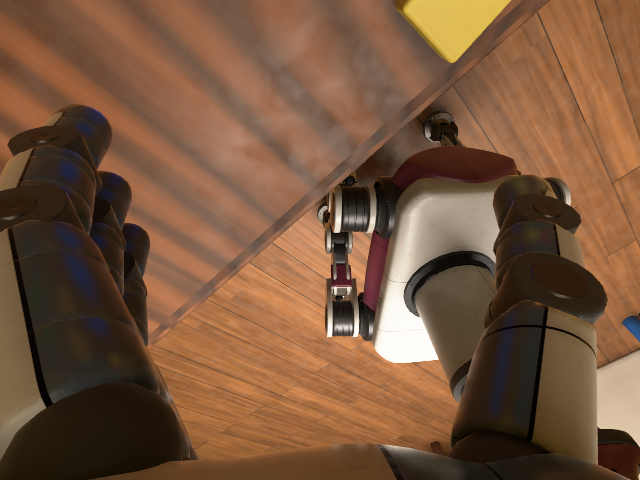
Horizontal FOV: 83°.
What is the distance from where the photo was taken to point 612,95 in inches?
44.95

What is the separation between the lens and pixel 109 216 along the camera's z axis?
0.108 m

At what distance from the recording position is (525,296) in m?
0.085

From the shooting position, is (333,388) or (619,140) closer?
(619,140)

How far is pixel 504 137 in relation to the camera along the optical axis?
1187mm

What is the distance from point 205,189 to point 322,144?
4.67 inches

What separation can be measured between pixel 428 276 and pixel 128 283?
64.9 centimetres

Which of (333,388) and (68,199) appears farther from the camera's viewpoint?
(333,388)

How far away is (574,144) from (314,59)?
4.268 feet

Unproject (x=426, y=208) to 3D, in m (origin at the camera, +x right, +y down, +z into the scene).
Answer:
(0.183, -0.054, 0.625)

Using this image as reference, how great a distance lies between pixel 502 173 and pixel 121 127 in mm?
609

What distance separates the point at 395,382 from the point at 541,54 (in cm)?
172.3

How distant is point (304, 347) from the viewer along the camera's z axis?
1.772 meters

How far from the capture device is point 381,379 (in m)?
2.052

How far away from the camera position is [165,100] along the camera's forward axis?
0.292 meters

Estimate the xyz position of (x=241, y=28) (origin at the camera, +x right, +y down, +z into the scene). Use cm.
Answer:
(-5.8, -15.5, 26.7)

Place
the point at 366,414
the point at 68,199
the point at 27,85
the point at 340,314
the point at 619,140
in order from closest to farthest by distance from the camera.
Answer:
1. the point at 68,199
2. the point at 27,85
3. the point at 340,314
4. the point at 619,140
5. the point at 366,414

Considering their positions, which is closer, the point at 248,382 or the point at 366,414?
the point at 248,382

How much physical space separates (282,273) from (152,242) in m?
1.076

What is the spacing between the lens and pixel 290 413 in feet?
7.114

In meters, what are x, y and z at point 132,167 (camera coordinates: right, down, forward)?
(-0.167, -0.064, 0.323)

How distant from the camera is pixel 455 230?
664 mm

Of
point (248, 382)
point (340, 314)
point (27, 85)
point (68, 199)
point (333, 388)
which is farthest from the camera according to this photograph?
point (333, 388)
